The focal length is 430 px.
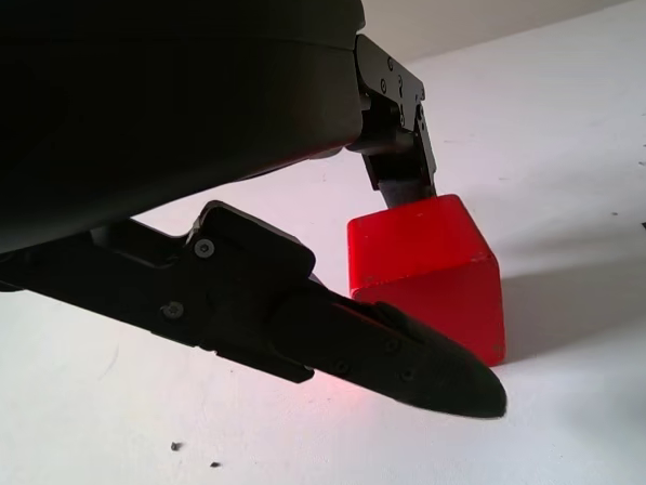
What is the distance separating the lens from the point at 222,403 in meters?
0.181

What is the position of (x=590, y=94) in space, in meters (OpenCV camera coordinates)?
(0.201, -0.111, 0.312)

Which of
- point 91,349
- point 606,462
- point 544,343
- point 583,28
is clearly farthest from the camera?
point 583,28

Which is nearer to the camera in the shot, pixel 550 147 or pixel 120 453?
pixel 120 453

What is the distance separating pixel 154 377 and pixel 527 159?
0.248 metres

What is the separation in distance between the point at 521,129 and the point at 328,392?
23.8 centimetres

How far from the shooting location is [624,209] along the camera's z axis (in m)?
0.201

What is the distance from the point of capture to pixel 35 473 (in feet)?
0.594

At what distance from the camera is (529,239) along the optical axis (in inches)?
8.07

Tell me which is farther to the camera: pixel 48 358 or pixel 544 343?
pixel 48 358

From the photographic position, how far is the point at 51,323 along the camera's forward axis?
0.909ft

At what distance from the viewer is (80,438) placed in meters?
0.188

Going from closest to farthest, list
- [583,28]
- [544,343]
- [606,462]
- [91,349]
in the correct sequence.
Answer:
[606,462] < [544,343] < [91,349] < [583,28]

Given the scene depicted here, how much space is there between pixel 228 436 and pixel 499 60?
1.493 ft

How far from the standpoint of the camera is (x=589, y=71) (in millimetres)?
347

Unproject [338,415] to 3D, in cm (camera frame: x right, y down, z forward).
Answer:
(0.6, 6.5, 16.0)

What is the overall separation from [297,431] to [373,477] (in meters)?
0.035

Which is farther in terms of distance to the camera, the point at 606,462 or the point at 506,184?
the point at 506,184

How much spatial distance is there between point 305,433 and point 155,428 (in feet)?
0.228

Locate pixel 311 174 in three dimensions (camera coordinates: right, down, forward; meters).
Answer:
(-0.010, -0.057, 0.355)

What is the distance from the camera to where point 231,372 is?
0.194m

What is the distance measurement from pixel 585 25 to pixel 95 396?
56.9 cm

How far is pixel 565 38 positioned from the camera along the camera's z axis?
1.447 feet
